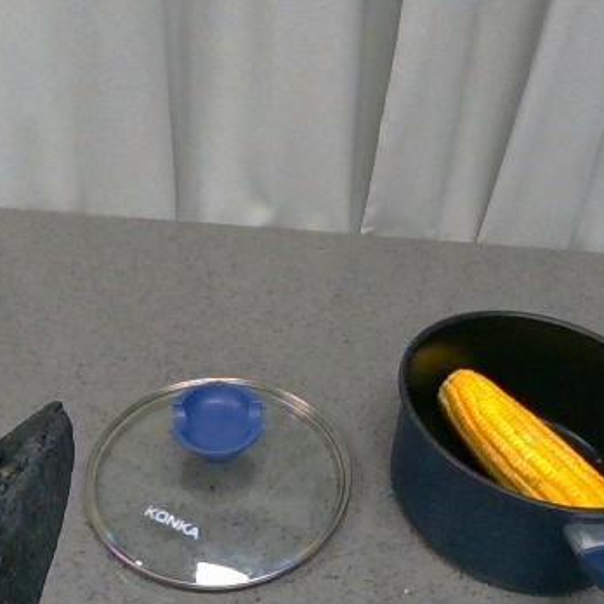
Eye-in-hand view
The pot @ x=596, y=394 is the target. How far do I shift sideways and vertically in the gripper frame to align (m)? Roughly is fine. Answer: 0.19 m to the right / 0.22 m down.
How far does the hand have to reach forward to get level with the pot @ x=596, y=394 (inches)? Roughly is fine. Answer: 11 in.
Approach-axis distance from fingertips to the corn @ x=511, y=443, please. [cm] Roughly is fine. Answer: 23 cm.
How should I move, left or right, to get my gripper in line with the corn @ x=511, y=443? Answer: Right.
